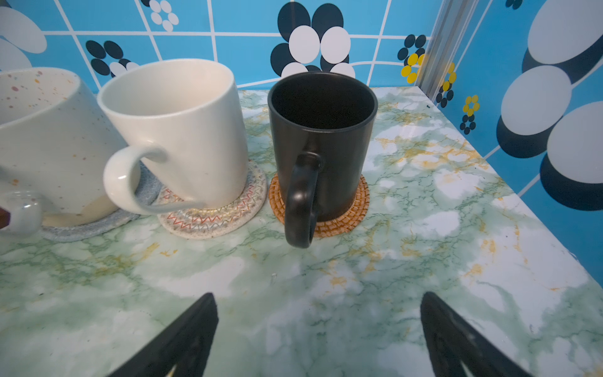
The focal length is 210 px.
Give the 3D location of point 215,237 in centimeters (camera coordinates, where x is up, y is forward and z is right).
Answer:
(-4.5, 19.1, -8.8)

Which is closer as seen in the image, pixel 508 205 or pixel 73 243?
pixel 73 243

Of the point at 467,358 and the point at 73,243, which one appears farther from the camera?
the point at 73,243

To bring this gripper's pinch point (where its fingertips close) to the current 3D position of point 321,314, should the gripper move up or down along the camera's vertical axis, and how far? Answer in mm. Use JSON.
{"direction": "down", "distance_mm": 40}

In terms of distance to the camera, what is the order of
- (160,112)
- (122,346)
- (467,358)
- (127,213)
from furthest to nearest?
(127,213) → (160,112) → (122,346) → (467,358)

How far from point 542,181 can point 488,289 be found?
0.656 ft

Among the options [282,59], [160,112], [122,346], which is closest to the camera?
[122,346]

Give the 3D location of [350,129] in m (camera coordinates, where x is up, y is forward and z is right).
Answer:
(0.032, 0.133, 0.024)

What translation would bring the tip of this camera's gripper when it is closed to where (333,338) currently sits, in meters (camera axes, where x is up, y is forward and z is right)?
(-0.051, 0.053, 0.014)

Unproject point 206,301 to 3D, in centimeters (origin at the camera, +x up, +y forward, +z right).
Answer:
(-4.7, 9.0, -4.6)

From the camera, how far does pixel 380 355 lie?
14.4cm

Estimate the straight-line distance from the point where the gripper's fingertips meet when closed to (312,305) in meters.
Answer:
0.075

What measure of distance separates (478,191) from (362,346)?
0.213m

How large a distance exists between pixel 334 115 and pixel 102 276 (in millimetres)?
232

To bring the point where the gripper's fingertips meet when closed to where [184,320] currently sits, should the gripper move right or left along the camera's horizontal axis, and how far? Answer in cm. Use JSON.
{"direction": "left", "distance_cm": 4.7}

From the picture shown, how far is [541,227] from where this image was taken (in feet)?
0.724

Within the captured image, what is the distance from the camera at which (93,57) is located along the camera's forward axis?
0.356 meters

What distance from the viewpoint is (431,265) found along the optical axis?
0.614ft

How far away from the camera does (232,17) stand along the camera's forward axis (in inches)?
13.60

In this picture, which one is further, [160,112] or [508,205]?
[508,205]

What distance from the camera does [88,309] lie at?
15.2 centimetres

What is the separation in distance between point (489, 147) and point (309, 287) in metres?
0.365

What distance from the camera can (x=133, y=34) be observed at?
1.123ft

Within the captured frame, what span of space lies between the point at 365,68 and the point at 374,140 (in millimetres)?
208

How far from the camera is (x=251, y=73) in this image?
0.406 meters

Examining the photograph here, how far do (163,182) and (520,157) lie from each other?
17.04 inches

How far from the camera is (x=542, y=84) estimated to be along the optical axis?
26.8cm
